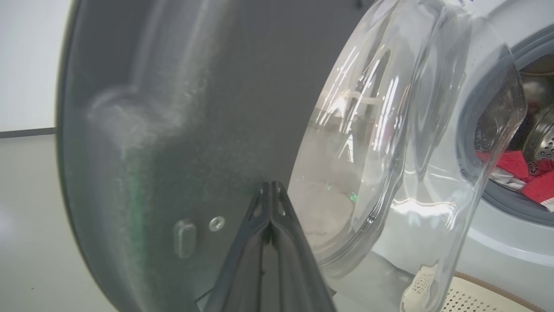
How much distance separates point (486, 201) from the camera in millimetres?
402

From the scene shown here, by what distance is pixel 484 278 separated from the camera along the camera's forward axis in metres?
0.43

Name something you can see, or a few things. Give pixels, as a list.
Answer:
- pale wall [26,65]

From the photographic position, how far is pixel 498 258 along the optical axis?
1.329 feet

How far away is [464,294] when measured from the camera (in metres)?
0.44

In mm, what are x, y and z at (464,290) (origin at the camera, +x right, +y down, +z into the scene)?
(418, 307, 443)

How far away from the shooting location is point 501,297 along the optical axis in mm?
410

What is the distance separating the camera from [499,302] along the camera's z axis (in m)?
0.41

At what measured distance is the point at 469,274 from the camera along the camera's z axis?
451 millimetres

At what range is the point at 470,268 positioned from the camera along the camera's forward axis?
0.45m
